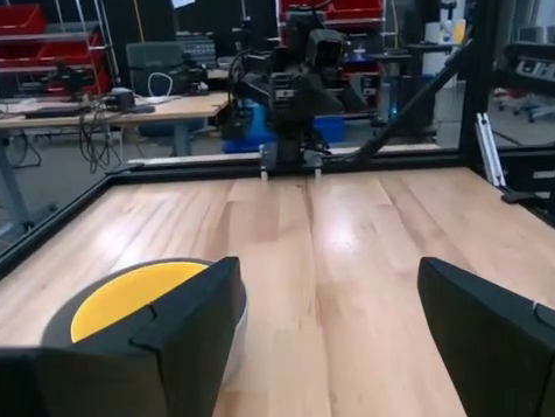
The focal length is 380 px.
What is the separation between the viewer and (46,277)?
475mm

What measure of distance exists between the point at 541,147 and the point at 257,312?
0.708 m

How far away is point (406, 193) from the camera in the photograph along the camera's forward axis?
0.648 meters

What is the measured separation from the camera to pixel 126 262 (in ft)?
1.631

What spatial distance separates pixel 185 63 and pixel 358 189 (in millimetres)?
2258

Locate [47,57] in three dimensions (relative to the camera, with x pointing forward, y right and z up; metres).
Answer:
(3.453, -2.044, 1.339)

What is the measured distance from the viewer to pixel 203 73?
8.379 ft

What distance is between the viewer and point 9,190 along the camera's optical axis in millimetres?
2315

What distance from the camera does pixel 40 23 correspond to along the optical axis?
3.519m

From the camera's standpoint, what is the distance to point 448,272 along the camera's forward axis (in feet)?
0.295

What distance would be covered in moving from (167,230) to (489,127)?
62.0 cm

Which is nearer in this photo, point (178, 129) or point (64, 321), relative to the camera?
point (64, 321)

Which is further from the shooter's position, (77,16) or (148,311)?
(77,16)

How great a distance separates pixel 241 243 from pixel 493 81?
0.623m

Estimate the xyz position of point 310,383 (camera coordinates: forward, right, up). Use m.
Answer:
(0.304, 0.027, -0.142)

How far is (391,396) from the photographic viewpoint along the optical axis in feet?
0.942

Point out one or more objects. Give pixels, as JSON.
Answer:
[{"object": "yellow bowl", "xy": [138, 303]}]

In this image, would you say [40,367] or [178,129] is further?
[178,129]
